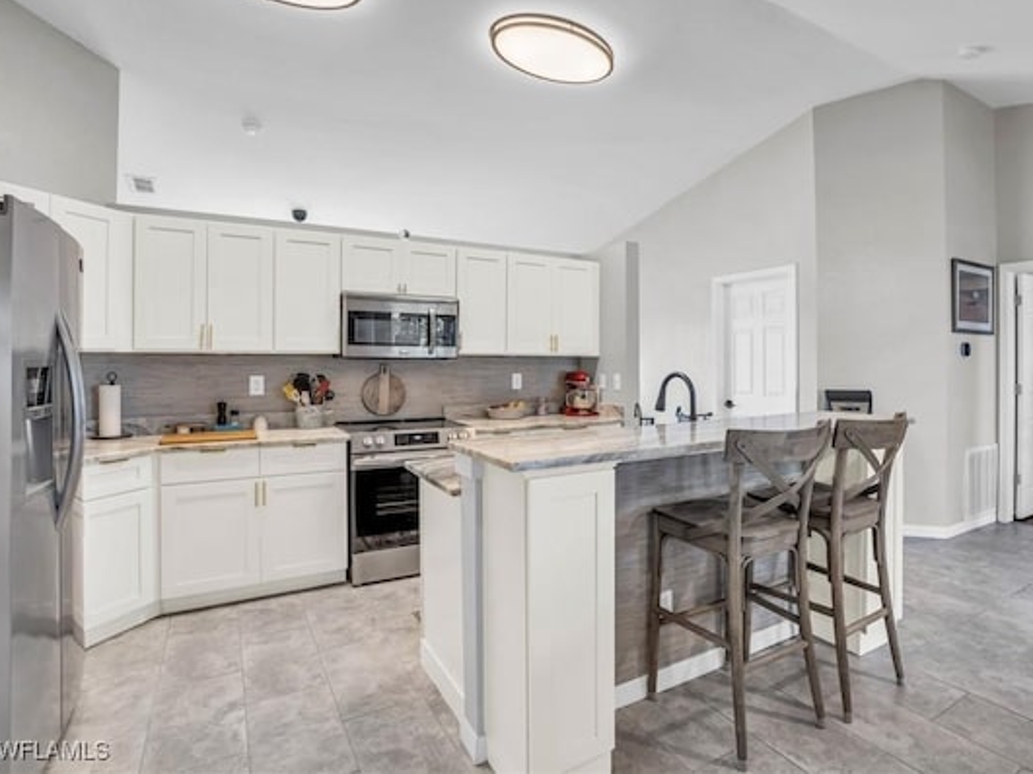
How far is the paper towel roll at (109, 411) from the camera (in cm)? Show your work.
Edges: (109, 384), (109, 438)
True span ≈ 29.5 cm
Apparent span = 438 - 384 = 54 px
Focal length ≈ 590 px
Distance = focal length × true span / apparent span = 590 × 29.5 / 54 = 322.3 cm
